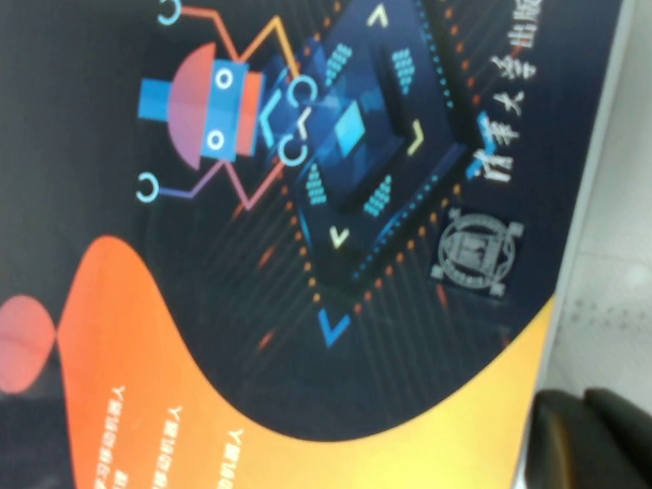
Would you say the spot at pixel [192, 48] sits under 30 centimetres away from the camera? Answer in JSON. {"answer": true}
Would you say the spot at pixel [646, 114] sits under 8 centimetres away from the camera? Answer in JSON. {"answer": false}
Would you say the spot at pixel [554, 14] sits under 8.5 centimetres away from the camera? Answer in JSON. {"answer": false}
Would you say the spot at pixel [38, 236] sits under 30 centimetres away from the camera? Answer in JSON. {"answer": true}
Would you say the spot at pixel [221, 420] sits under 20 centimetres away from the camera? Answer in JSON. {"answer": true}
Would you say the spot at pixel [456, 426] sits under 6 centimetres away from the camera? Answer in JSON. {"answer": false}
